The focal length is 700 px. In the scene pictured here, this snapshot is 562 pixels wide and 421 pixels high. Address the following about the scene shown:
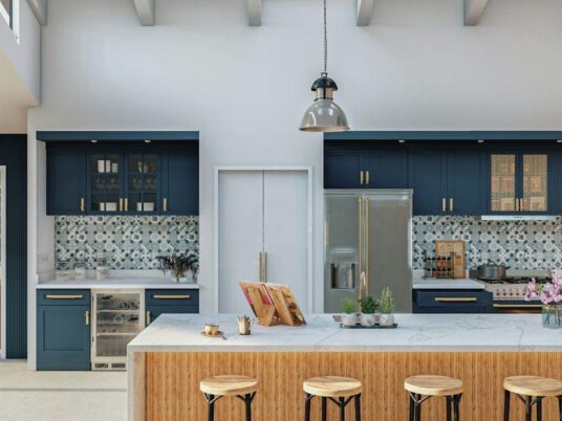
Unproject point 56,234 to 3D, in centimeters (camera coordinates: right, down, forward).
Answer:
(-257, 27, 801)

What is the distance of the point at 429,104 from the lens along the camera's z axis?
755 cm

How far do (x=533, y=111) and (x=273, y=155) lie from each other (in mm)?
2835

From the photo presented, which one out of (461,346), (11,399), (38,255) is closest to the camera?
(461,346)

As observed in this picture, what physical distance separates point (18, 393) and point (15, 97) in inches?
118

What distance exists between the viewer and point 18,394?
642cm

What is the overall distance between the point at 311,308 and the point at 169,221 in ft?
6.35

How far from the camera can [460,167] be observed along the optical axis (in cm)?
727

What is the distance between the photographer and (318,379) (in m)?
4.25

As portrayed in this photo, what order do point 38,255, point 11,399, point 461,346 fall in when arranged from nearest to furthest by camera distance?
1. point 461,346
2. point 11,399
3. point 38,255

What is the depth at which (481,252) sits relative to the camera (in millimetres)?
7836

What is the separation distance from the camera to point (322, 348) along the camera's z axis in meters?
4.17

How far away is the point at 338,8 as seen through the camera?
7567 mm

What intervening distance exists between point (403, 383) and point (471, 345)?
24.7 inches

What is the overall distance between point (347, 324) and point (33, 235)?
4.17 metres

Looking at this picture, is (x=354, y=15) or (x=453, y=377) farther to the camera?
(x=354, y=15)

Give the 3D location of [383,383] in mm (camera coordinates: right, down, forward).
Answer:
(671, 1137, 4600)

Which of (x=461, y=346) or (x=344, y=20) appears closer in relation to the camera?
(x=461, y=346)

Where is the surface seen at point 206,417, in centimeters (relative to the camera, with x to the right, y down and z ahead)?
(-49, 136, 459)

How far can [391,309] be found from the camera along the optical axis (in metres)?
4.68

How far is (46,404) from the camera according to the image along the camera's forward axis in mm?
6102

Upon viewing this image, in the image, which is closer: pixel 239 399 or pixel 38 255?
pixel 239 399

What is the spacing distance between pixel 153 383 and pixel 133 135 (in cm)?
331
